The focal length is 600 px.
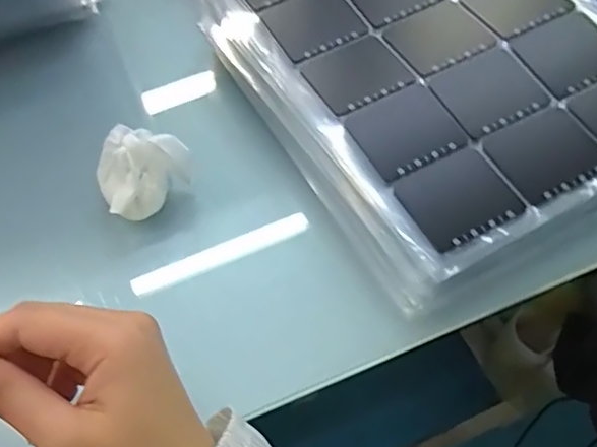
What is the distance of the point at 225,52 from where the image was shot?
44.8 centimetres

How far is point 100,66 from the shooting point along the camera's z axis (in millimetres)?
534

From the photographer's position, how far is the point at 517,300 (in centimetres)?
35.8

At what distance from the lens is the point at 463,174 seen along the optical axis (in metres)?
0.354

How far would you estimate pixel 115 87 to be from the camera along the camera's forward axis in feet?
1.865

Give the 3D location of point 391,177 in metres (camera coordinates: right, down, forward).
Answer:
(0.051, -0.023, 0.344)

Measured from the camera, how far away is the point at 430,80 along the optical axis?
0.383 metres

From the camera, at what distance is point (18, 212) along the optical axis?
0.559 m

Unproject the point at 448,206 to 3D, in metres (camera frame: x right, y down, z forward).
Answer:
(0.085, -0.007, 0.354)

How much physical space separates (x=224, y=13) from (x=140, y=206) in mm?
157

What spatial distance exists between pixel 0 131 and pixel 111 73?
0.115 m

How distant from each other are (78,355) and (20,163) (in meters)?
0.352

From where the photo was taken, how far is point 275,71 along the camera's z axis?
448mm

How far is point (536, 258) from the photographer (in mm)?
360

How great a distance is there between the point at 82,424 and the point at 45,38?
1.187 feet

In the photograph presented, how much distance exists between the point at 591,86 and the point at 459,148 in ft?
0.306

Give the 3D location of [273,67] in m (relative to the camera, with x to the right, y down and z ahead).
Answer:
(-0.019, -0.107, 0.449)
